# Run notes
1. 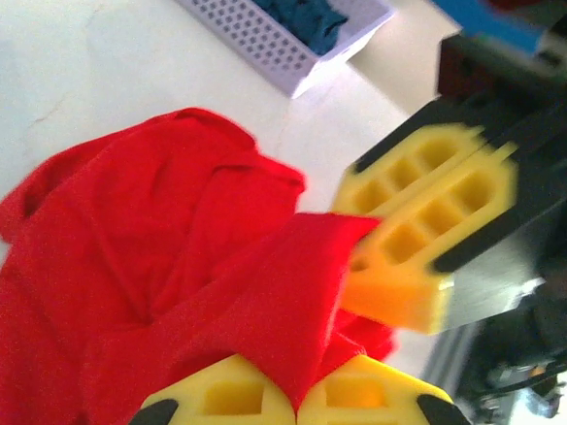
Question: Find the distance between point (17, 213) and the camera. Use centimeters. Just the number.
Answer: 31

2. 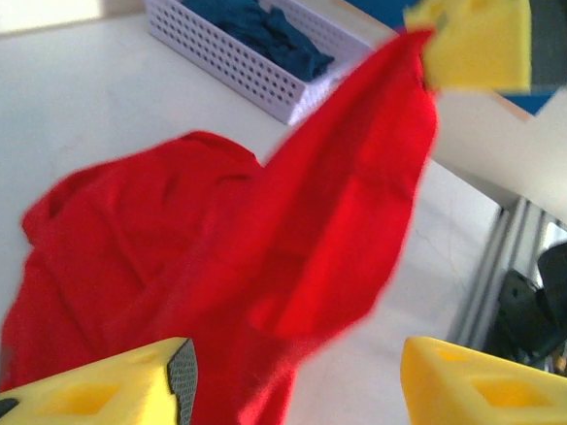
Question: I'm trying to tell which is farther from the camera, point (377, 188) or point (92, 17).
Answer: point (92, 17)

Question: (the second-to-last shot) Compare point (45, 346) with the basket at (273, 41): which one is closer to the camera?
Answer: point (45, 346)

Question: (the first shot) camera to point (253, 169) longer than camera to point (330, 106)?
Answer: no

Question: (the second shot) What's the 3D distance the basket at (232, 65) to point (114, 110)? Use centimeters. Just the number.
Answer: 19

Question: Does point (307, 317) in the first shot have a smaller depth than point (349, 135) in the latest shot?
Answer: yes

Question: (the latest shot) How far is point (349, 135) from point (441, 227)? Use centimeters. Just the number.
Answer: 46

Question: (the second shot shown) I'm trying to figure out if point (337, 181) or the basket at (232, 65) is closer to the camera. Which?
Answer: point (337, 181)

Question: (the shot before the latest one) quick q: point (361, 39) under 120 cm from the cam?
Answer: yes

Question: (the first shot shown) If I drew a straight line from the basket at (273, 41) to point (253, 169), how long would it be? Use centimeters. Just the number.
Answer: 19

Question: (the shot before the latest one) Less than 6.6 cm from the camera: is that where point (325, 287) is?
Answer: no

